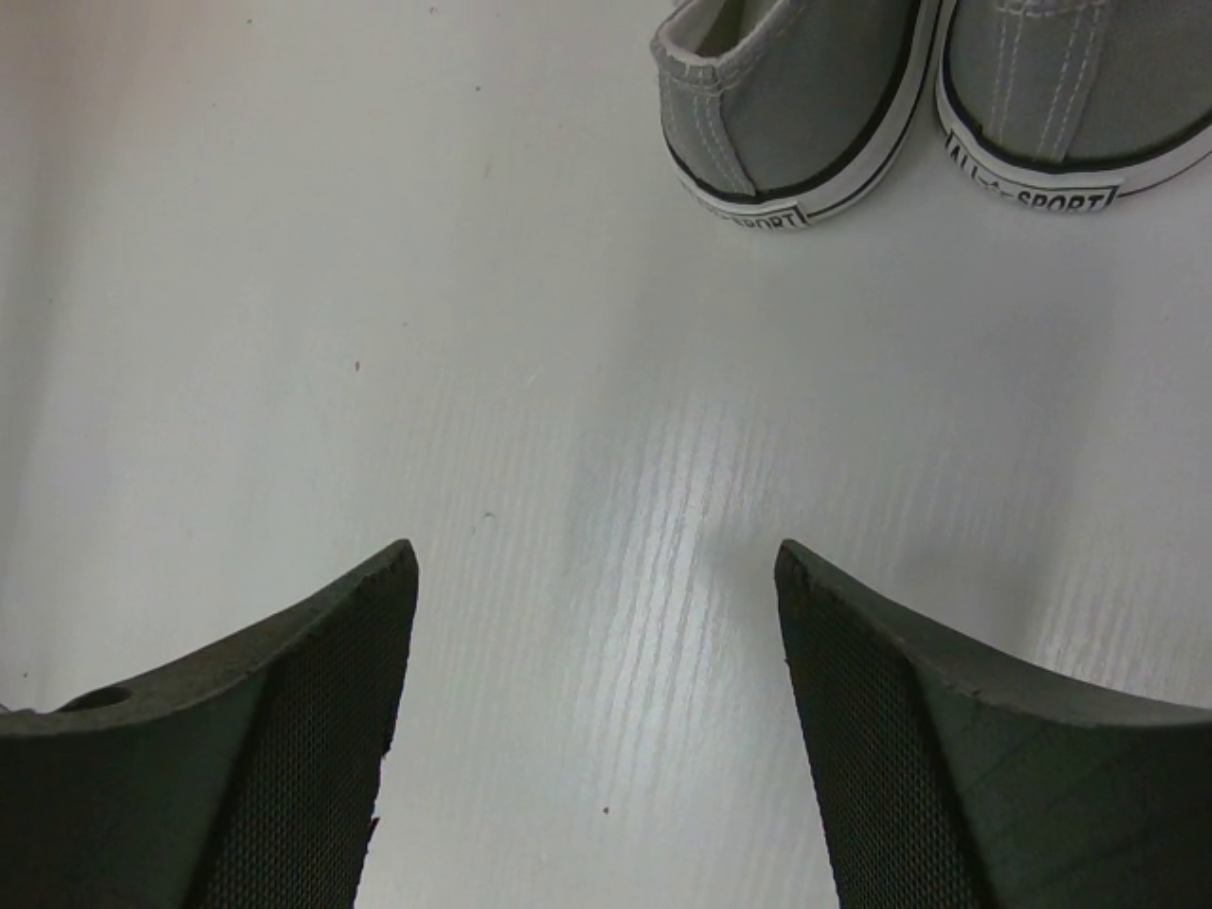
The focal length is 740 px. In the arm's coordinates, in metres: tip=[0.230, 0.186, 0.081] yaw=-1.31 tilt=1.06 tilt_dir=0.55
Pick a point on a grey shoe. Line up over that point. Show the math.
Grey shoe: pixel (1074, 103)
Where the gripper would land: (706, 556)
Gap right in the picture ≈ 0.091 m
Gap up in the picture ≈ 0.084 m
Picture right, in the arm's axes = (cos(yaw), sin(yaw)) = (cos(-1.31), sin(-1.31)) = (0.258, -0.966)
Picture up, in the arm's axes = (-sin(yaw), cos(yaw)) = (0.966, 0.258)
Move = gap right * picture right + gap up * picture up = 0.091 * (0.258, -0.966) + 0.084 * (0.966, 0.258) = (0.105, -0.066) m
Goal = tip + move = (0.230, 0.186) + (0.105, -0.066) = (0.335, 0.120) m
Length of the move = sqrt(0.105^2 + (-0.066)^2) = 0.124 m
Already lined up (within 0.02 m)? 0.124 >= 0.02, so no
